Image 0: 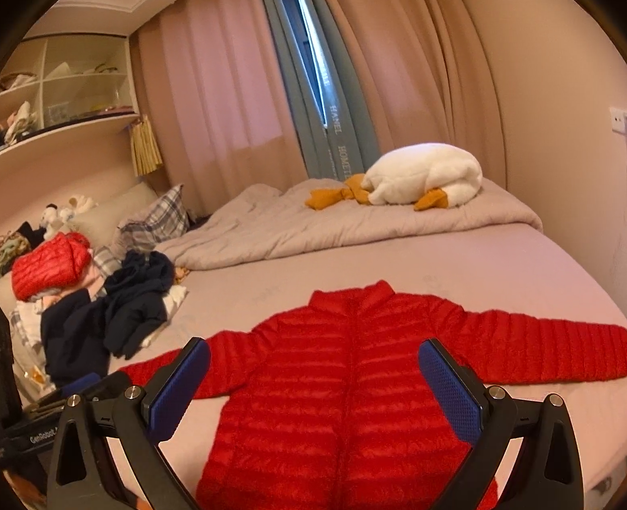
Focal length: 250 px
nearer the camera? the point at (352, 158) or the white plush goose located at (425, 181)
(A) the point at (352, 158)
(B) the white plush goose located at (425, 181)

B

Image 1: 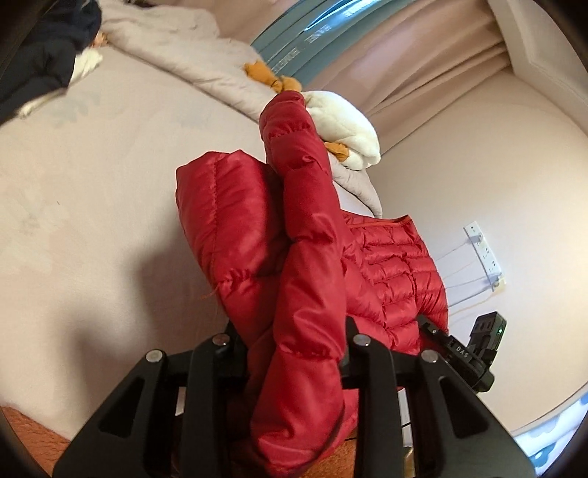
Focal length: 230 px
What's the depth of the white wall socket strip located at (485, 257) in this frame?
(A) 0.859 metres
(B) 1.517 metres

A

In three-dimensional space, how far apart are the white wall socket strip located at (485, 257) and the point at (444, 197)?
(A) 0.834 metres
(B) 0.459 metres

B

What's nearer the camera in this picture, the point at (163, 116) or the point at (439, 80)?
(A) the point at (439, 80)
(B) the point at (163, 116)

B

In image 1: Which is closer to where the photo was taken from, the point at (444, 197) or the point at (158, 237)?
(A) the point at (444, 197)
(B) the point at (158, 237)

B

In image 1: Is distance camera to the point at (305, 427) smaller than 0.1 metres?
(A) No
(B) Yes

B

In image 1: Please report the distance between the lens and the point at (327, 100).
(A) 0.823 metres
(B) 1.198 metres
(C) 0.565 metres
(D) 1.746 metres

A

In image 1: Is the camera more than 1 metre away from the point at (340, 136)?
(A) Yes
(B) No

B

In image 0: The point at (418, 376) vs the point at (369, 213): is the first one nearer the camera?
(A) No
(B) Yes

B

